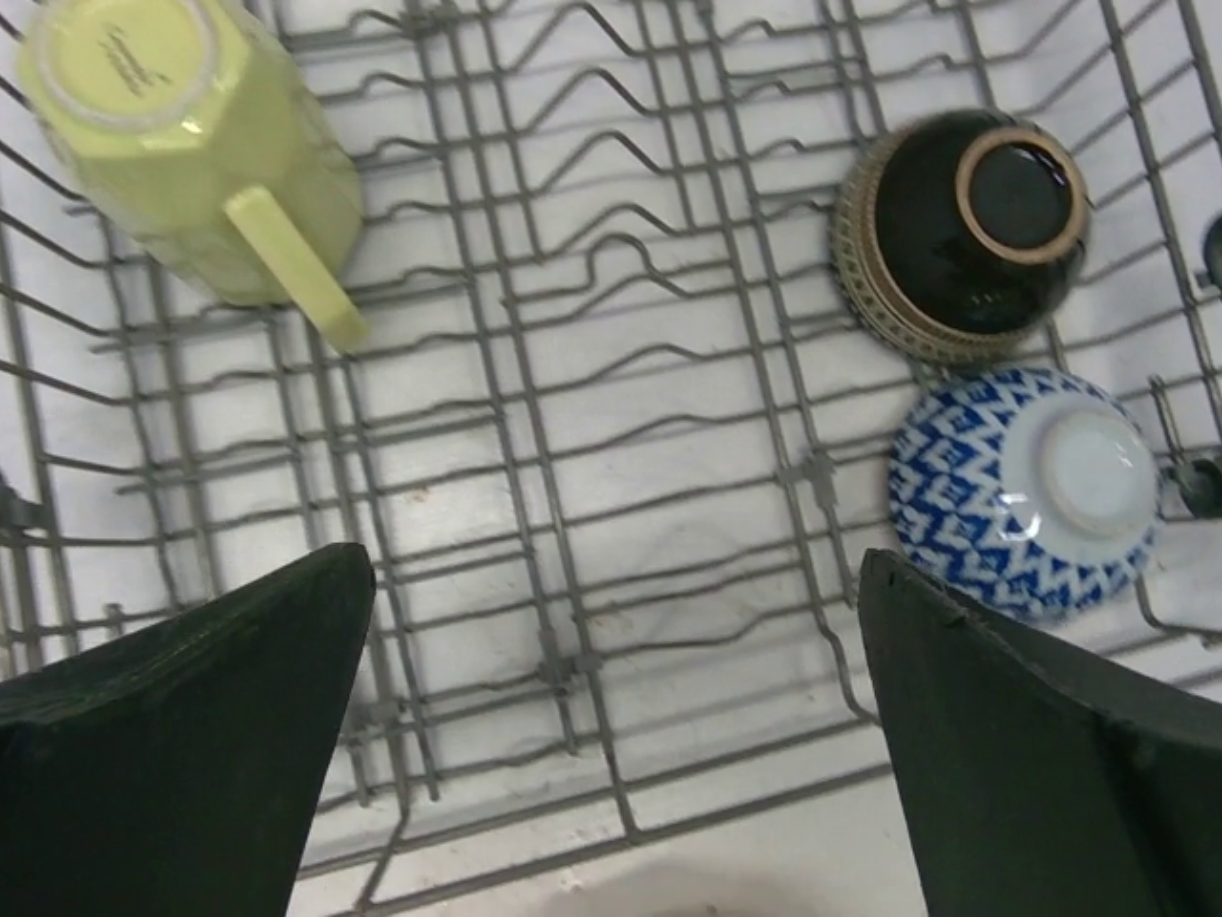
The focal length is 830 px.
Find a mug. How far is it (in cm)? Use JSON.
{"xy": [182, 119], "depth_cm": 23.0}
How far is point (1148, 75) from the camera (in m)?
0.41
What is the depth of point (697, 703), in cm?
35.1
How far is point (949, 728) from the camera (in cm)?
10.5
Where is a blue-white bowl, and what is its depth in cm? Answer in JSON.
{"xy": [1024, 482], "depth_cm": 31.0}
